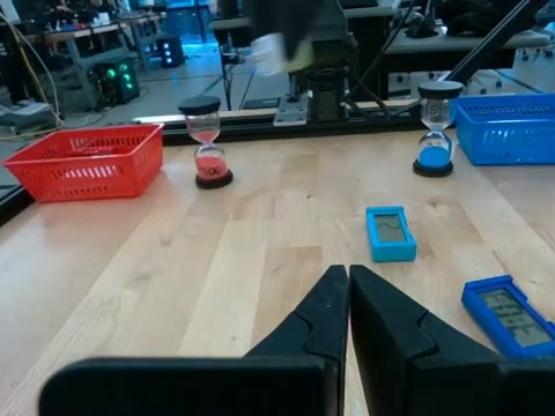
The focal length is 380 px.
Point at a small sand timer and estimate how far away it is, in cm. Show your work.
Location: (199, 108)
Endpoints: (198, 98), (213, 187)
Span in pixels = sqrt((213 - 198)**2 + (187 - 98)**2) = 90 px
Real span ~ 10.3 cm
Distance from the camera = focal length * real span / span in pixels = 380 * 10.3 / 90 = 43.5 cm
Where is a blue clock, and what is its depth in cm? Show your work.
Location: (392, 242)
Endpoints: (368, 235), (410, 232)
Span in pixels = sqrt((410 - 368)**2 + (235 - 232)**2) = 42 px
Real span ~ 3.5 cm
Distance from the camera = focal length * real span / span in pixels = 380 * 3.5 / 42 = 31.7 cm
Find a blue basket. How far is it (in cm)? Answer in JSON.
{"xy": [539, 128], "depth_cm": 40.8}
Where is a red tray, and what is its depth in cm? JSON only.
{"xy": [91, 163], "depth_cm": 41.4}
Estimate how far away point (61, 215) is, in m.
0.41
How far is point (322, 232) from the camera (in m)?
0.35
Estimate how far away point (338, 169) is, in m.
0.47
